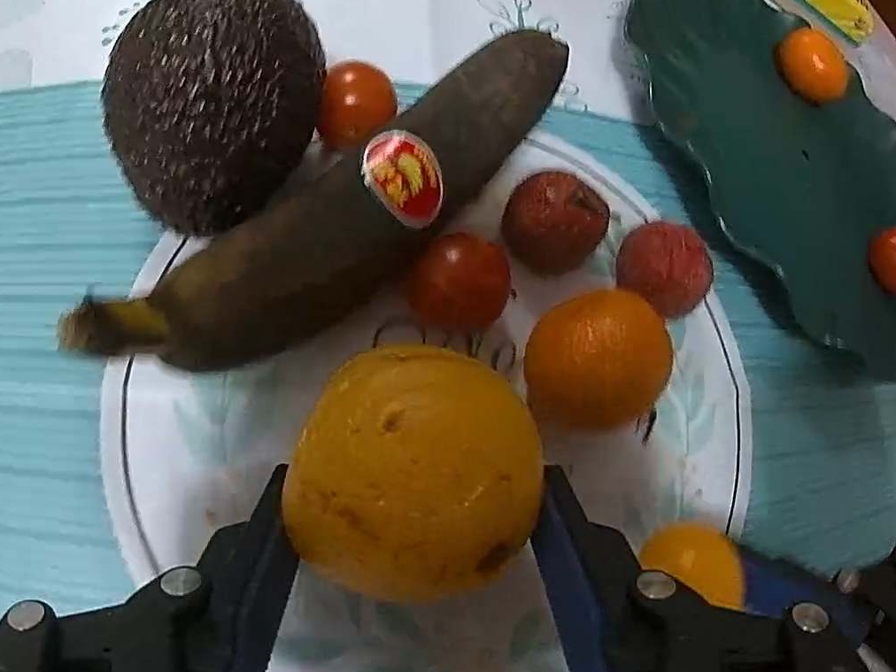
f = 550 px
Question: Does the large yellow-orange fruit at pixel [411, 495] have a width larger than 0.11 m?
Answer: no

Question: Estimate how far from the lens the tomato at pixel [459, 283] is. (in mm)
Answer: 132 mm

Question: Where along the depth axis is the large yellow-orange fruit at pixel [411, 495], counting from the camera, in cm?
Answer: 8.9 cm

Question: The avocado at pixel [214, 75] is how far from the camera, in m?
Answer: 0.105 m

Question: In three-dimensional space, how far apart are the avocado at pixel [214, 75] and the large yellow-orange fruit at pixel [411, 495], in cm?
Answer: 9.6 cm

